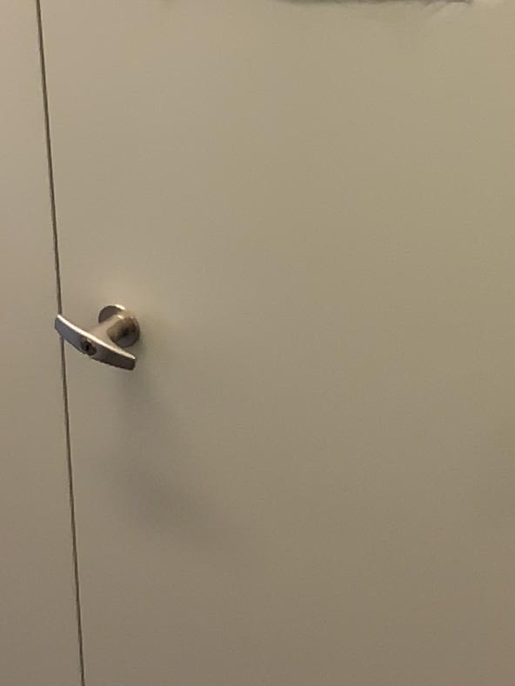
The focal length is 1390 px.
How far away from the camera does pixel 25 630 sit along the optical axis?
4.98 ft

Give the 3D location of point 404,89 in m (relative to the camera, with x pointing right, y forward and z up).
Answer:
(0.11, 1.01, 0.19)

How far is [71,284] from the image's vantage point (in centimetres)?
127

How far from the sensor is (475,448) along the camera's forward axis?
3.68ft

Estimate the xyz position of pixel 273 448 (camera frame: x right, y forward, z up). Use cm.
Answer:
(1, 123, -9)

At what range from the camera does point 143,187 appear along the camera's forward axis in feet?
3.88

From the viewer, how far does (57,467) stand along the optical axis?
54.6 inches

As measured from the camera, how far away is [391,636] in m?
1.26

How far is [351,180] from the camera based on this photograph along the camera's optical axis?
107cm

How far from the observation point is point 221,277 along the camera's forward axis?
3.87 ft

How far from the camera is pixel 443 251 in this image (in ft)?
3.46
